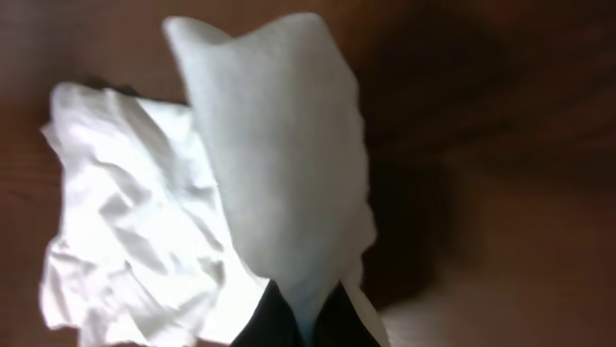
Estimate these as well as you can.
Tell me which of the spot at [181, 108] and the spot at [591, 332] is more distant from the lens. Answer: spot at [181, 108]
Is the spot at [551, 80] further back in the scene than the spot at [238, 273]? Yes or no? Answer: No
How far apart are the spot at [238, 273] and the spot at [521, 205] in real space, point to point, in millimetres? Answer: 191
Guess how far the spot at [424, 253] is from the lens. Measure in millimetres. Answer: 193
